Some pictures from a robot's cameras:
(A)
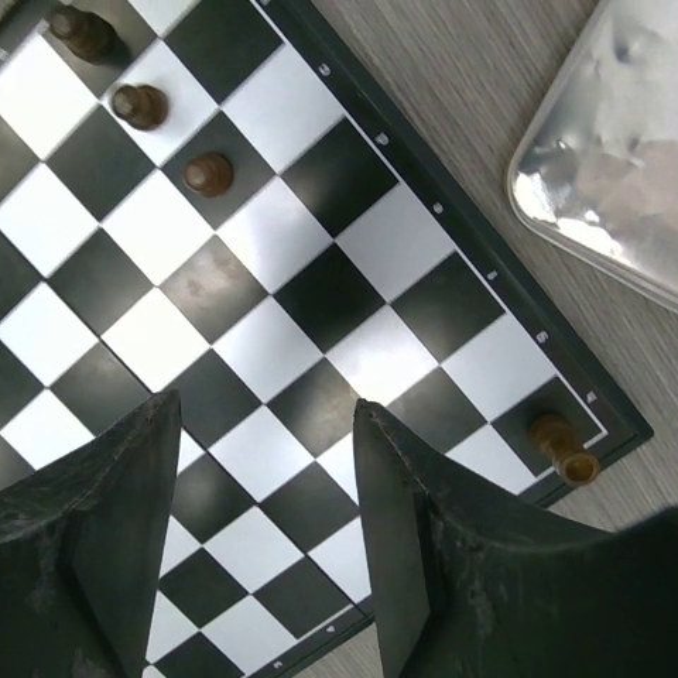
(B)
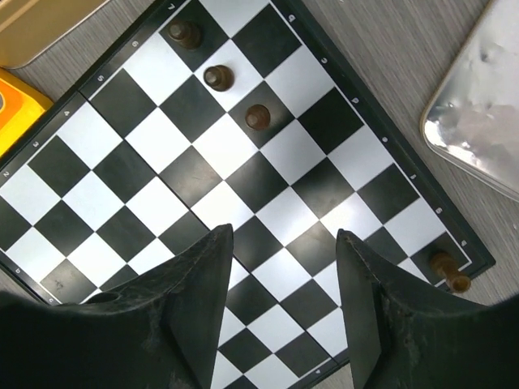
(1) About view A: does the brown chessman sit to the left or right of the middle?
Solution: Left.
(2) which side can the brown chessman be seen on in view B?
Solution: Right.
